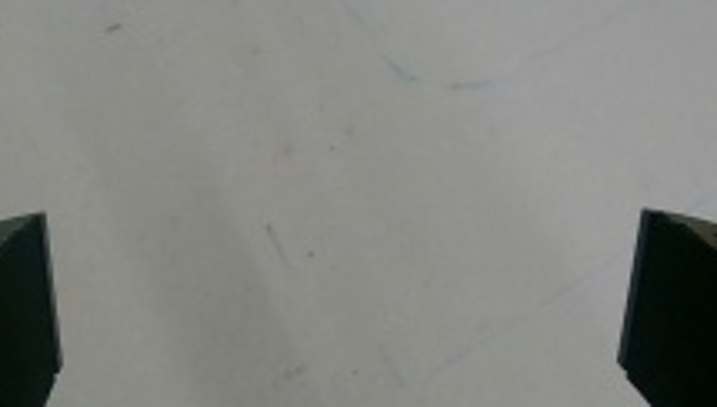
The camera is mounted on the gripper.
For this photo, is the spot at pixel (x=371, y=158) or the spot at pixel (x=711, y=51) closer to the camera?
the spot at pixel (x=371, y=158)
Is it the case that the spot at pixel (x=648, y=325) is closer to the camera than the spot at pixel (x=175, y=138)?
yep
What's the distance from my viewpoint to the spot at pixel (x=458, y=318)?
9.4 in
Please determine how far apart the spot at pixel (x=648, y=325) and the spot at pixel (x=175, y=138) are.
6.5 in
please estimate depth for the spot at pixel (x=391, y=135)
9.7 in
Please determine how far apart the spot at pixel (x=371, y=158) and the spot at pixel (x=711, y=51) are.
5.3 in
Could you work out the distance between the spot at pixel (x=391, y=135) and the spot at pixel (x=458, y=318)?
2.5 in
